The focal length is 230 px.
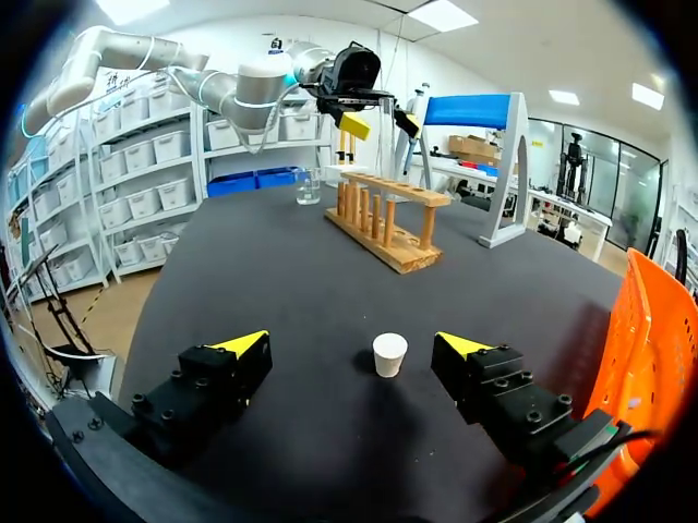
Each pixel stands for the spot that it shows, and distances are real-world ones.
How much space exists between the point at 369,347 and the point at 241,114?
1.535 feet

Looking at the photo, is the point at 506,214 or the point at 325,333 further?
the point at 506,214

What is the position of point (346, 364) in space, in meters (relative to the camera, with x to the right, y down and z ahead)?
(-0.005, 0.076, 0.147)

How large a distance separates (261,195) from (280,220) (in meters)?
0.302

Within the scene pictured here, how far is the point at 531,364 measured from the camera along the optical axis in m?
0.125

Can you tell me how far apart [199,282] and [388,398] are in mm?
241

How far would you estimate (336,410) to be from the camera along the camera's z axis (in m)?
0.115

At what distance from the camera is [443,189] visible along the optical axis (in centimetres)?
328.5

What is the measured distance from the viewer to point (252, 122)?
0.377 metres

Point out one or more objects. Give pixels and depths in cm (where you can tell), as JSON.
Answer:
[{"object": "stopper", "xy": [389, 353], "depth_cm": 12.6}, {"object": "glass beaker", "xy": [308, 185]}, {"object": "rack", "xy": [384, 223]}]

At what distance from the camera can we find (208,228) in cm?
40.1

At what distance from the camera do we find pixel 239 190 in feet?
5.355

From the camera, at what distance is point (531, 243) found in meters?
0.340

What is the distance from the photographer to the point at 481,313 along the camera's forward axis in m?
0.189

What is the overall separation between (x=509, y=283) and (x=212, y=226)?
0.524 metres

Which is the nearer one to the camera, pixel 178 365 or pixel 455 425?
pixel 455 425

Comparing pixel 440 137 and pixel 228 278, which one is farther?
pixel 440 137

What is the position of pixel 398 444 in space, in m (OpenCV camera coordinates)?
(0.025, 0.104, 0.093)
